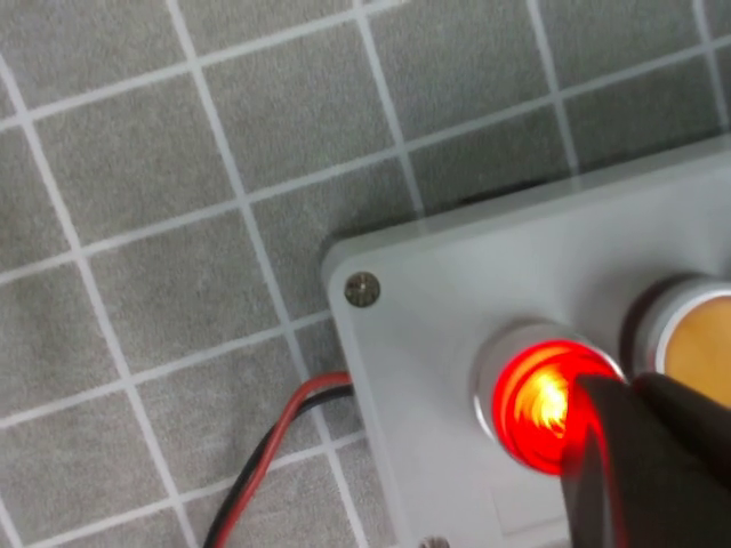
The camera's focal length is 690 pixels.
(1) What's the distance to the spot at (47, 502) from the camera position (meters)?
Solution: 0.202 metres.
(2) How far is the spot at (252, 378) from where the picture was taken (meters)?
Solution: 0.203 metres.
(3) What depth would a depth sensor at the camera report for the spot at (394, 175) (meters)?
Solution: 0.199 metres.
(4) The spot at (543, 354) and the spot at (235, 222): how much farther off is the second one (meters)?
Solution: 0.074 metres.
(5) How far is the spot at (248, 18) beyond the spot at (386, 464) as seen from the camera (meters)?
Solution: 0.051 metres.
